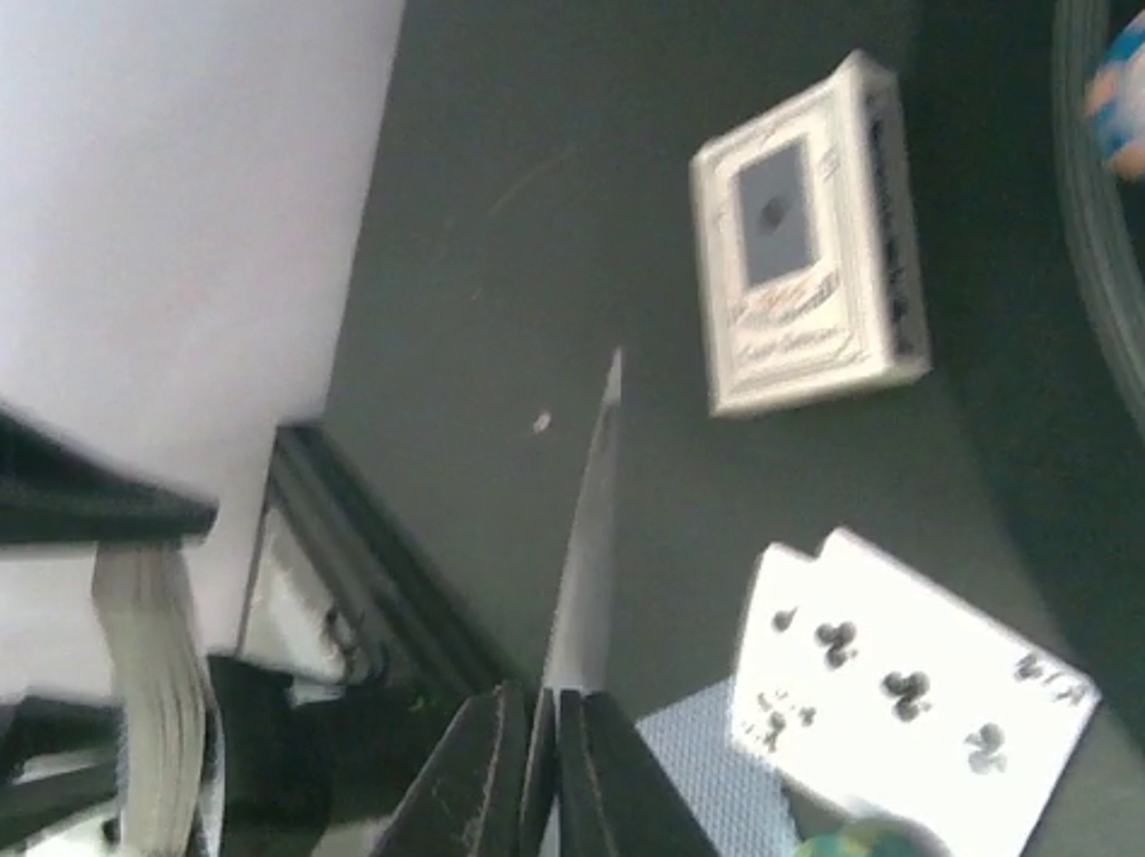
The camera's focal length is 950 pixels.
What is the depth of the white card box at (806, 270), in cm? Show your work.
Real size ≈ 9.1 cm
Opposite edges: (788, 100), (821, 397)
Size in the image = sqrt((821 - 788)^2 + (397 - 100)^2) = 299 px
Distance = focal length * real size / size in the image = 950 * 9.1 / 299 = 28.9 cm
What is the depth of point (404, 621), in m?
0.509
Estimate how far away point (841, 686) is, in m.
0.280
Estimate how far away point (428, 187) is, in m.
0.533
